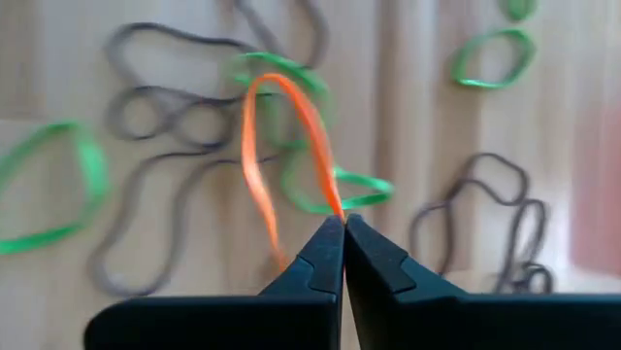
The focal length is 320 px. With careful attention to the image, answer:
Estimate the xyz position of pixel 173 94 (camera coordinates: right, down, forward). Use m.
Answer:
(-0.077, -0.043, 0.169)

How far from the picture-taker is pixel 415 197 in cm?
21.9

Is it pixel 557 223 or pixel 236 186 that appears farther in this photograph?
pixel 557 223

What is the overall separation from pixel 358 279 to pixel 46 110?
0.558ft

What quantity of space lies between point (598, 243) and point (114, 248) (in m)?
0.376

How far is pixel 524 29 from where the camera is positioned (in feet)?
0.789

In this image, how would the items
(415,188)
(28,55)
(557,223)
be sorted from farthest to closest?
(557,223), (415,188), (28,55)

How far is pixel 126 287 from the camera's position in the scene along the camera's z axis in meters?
0.167

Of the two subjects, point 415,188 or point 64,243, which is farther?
point 415,188

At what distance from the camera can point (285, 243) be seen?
0.631 ft

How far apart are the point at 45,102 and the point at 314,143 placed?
139 millimetres

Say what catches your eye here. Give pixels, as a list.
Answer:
- orange rubber band (282, 146)

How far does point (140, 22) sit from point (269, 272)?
15.4 cm

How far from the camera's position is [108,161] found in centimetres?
16.1

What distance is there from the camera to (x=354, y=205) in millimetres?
204

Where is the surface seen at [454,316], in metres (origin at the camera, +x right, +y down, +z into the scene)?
(0.017, 0.017, 0.038)

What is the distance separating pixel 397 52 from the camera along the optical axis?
209 millimetres

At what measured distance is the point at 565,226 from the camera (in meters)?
0.264
